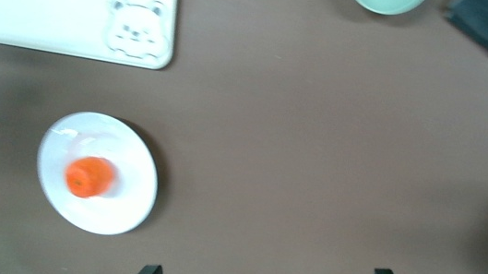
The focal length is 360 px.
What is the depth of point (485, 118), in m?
0.56
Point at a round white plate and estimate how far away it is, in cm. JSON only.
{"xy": [82, 135], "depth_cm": 63.9}
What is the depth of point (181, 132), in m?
0.63
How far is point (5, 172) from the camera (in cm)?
69.9
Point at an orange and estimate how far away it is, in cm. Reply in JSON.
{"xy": [88, 174], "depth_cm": 60.4}
